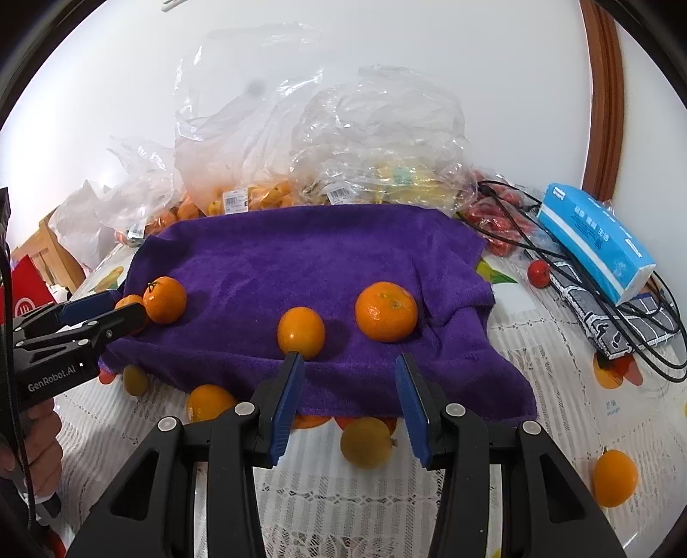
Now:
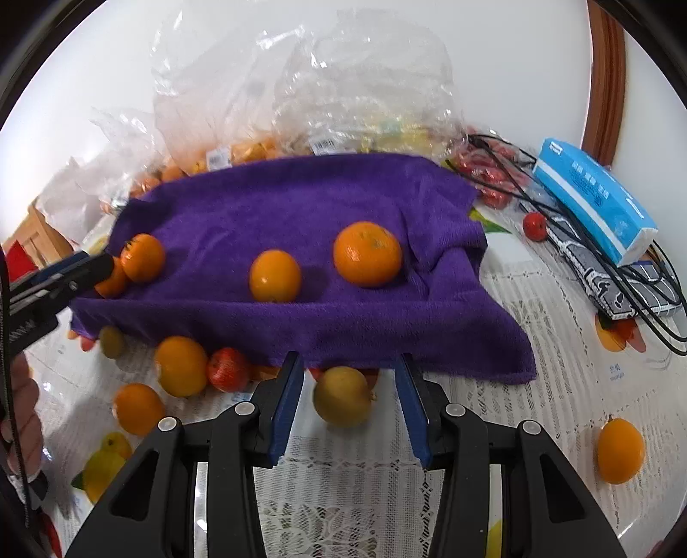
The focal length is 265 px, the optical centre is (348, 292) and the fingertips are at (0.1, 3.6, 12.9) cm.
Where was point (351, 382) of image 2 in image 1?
[376, 432]
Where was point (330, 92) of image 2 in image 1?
[347, 142]
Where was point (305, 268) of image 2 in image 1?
[327, 323]
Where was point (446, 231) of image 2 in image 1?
[458, 292]
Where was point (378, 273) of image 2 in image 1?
[397, 330]
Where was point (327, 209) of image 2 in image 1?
[345, 261]
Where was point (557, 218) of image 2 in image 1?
[560, 263]
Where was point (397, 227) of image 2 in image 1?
[412, 282]
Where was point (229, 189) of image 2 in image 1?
[247, 234]
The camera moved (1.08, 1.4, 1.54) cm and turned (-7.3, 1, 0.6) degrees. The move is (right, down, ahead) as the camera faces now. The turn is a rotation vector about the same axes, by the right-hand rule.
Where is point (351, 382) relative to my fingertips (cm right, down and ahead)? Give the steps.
Same point in image 1: (376, 432)
Lens distortion: too large to triangulate
Estimated depth ~ 10.8 cm
Right of the camera = (x - centre x) * depth / focal length = (351 - 348) * 10.8 / 265 = 0.1 cm
Down from the camera = (y - centre y) * depth / focal length = (382 - 292) * 10.8 / 265 = 3.7 cm
Offset = (right, down, depth) - fingertips = (0.1, 3.7, 10.8) - (0.1, 3.6, 12.9) = (0.0, 0.1, -2.1) cm
Would closing now pinch that exact spot? yes
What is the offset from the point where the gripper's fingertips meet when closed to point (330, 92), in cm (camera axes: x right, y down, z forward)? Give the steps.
Same point in image 1: (347, 142)
Lens distortion: too large to triangulate
Estimated depth ~ 21.4 cm
Right of the camera ~ -1.8 cm
Down from the camera ~ -20.5 cm
Offset = (right, down, depth) - fingertips = (-1.8, -20.5, 21.4) - (0.1, 3.6, 12.9) = (-1.9, -24.1, 8.5) cm
Would closing now pinch that exact spot? no
